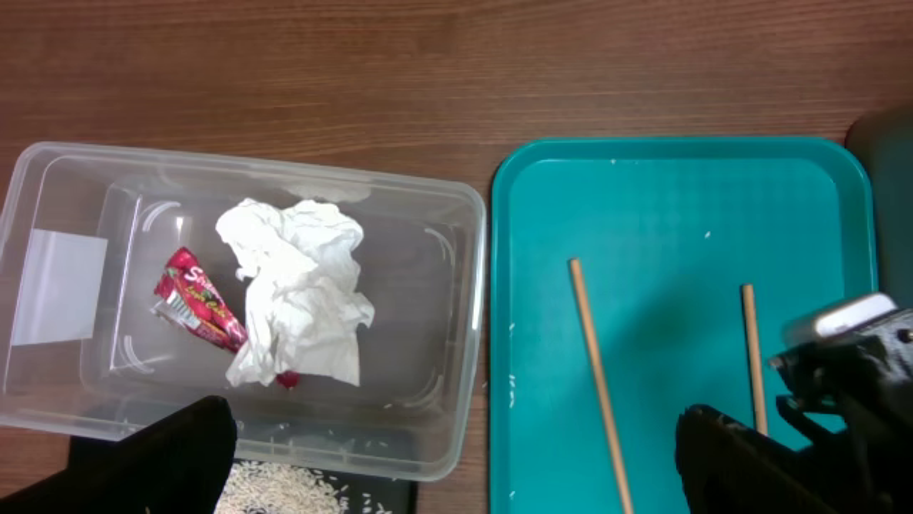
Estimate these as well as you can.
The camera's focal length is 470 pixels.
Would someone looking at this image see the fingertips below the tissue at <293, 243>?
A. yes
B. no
A

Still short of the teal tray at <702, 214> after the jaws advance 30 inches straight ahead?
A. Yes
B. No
B

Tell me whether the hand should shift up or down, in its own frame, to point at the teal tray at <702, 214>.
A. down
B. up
A

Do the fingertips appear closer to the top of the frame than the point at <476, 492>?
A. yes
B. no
A

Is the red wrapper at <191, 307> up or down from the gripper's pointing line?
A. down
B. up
A

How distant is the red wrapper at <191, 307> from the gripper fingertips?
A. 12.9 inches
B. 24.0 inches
A

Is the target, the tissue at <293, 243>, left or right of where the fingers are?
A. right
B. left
B

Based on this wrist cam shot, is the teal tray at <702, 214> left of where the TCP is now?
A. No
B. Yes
A

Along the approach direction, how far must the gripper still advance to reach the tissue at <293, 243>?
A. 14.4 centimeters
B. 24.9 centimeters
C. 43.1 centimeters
B

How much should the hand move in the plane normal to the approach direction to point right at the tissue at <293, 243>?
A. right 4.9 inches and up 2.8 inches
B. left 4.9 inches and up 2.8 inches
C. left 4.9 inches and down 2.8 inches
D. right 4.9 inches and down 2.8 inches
C

